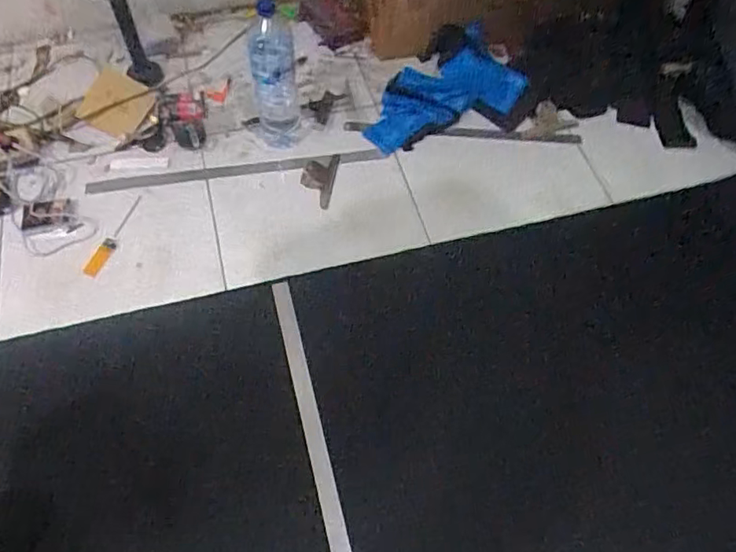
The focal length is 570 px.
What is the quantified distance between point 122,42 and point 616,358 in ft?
3.873

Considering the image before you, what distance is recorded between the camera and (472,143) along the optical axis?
4.035ft

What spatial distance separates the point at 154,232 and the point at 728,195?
3.772 feet

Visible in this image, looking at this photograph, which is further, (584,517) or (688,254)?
(688,254)

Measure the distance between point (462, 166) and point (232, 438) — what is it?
2.328 feet

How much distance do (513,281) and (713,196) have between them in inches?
18.54

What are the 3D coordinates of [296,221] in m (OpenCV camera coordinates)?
(-0.142, -0.109, 1.149)

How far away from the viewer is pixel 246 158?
1198 mm

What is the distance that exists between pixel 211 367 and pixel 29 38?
89.4 centimetres

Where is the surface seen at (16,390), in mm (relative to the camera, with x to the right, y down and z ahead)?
(-605, 197, 987)

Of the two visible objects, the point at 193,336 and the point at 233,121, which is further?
the point at 233,121

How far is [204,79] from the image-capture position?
49.63 inches

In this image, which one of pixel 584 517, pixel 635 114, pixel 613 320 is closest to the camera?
pixel 584 517

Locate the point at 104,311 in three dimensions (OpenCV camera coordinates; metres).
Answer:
(-0.477, 0.065, 1.040)

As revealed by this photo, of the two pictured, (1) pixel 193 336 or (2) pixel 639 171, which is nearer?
(1) pixel 193 336

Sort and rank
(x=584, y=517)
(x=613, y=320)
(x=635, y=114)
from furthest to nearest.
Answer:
(x=635, y=114) > (x=613, y=320) > (x=584, y=517)

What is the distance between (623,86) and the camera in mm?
1242

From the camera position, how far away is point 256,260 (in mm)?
1115

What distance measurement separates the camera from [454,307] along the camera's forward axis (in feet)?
3.505

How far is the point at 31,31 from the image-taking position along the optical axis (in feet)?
4.236

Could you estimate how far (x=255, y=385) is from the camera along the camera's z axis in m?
1.043

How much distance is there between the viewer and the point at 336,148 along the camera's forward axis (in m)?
1.211

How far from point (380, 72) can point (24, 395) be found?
0.971m
